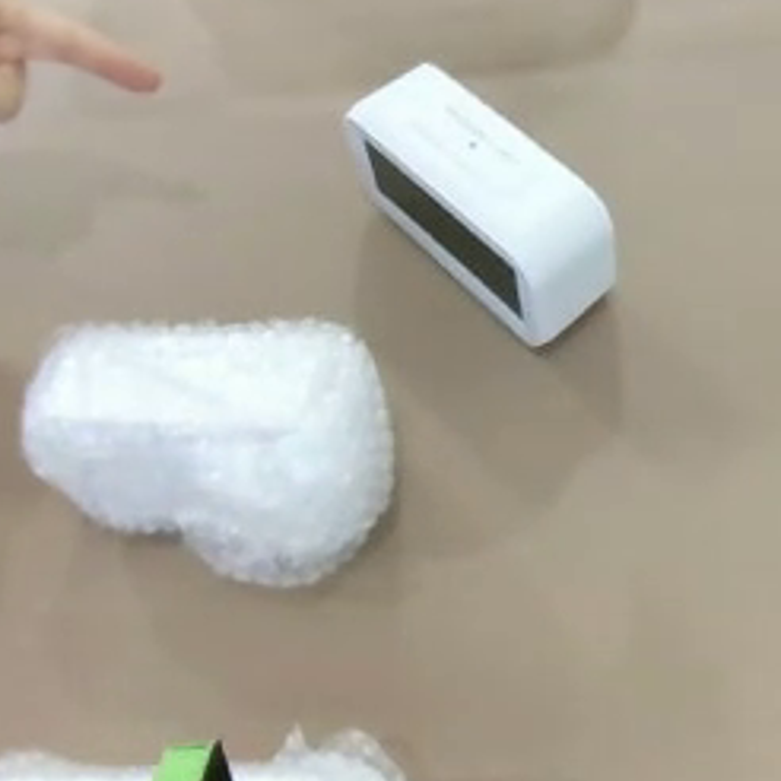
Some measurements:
Measured from the camera, the bare smooth white clock is 18.7 inches away.
The estimated length of the bare smooth white clock is 5.5 inches.
